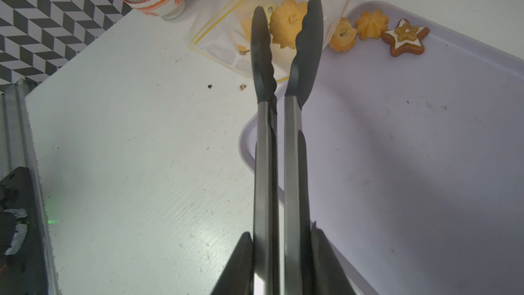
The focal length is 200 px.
To fit around the round orange-yellow cookie at x=370, y=25, the fingers should spread 1.6 in.
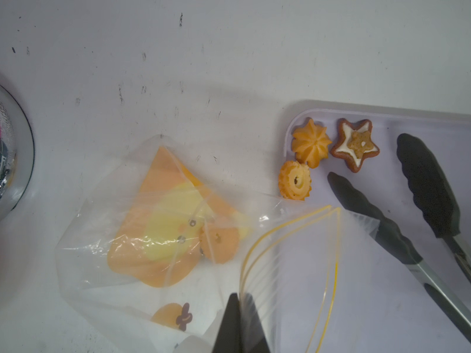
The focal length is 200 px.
To fit around the flower cookie at x=294, y=179, the fingers should spread 1.4 in.
